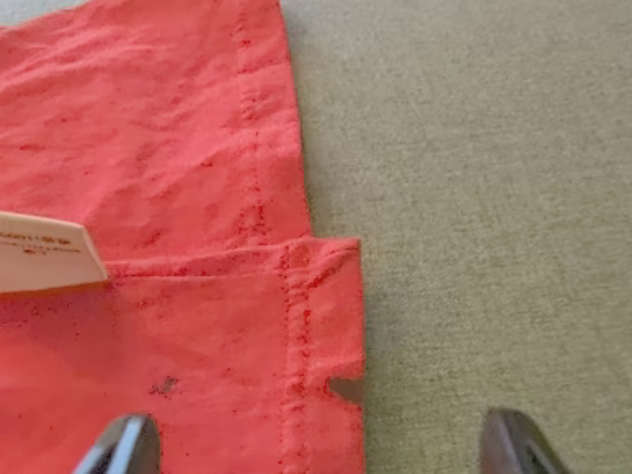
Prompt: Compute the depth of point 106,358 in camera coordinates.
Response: About 17.8cm

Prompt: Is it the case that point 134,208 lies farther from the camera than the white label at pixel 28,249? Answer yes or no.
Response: Yes

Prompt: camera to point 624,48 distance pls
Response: About 26.8cm

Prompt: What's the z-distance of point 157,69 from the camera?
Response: About 26.1cm

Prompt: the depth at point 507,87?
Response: About 25.7cm

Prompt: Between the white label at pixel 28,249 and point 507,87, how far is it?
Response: About 15.1cm

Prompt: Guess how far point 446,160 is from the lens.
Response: About 23.4cm

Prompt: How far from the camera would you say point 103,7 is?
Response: About 29.1cm

